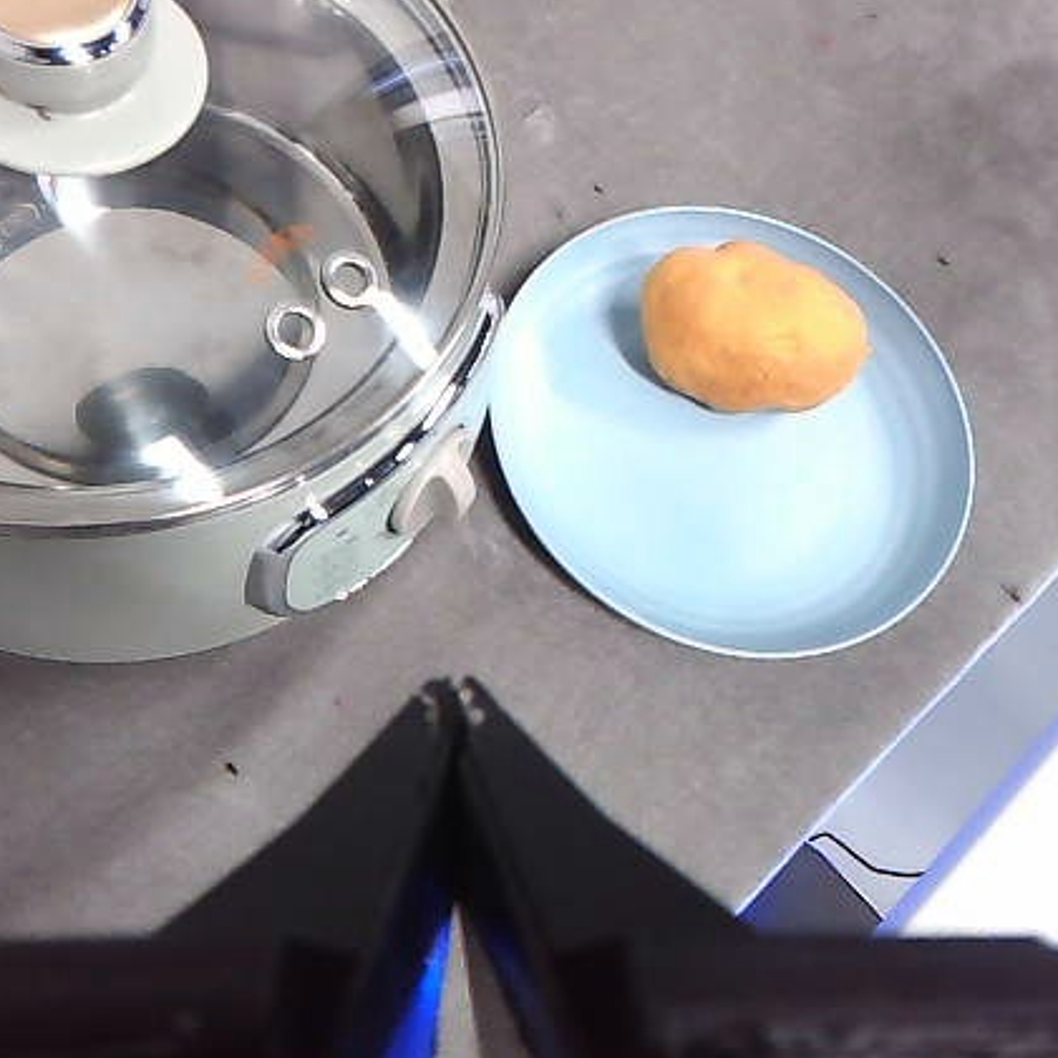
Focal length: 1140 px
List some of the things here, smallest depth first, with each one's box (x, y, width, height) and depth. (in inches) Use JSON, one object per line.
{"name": "orange bread roll", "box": [642, 242, 230, 171], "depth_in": 17.1}
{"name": "blue plate", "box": [491, 207, 484, 450], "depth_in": 18.1}

